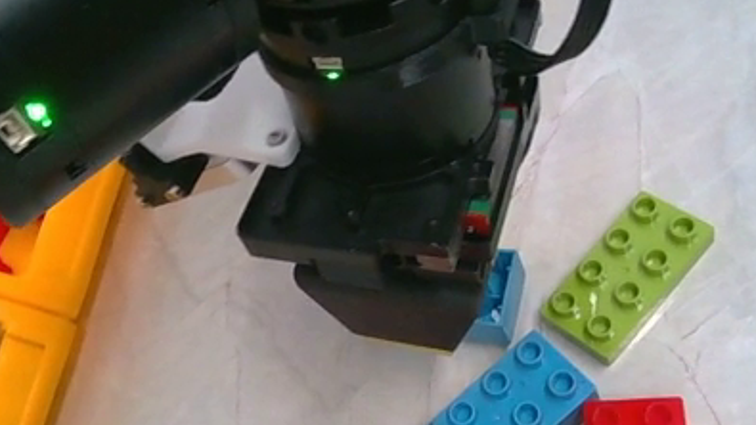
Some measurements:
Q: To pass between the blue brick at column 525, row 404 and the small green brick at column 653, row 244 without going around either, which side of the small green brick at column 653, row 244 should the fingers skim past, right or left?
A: left
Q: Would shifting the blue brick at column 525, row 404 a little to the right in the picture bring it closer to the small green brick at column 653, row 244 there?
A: yes
